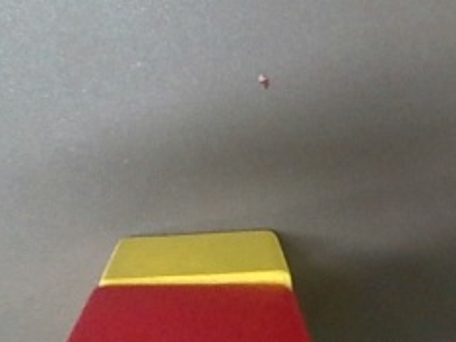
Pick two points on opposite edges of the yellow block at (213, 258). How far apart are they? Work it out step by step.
Actual size ≈ 5.0 cm
Endpoints: (111, 257), (286, 259)
Size in pixels = √((286 − 111)² + (259 − 257)²) = 175 px
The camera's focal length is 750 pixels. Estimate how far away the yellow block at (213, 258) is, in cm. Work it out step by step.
Distance = focal length × actual size / size in pixels = 750 × 5.0 / 175 = 21.4 cm
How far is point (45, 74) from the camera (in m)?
0.23
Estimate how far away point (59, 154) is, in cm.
23.2
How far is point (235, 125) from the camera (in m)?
0.23
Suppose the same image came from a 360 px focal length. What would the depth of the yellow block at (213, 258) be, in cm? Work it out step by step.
Distance = focal length × actual size / size in pixels = 360 × 5.0 / 175 = 10.3 cm
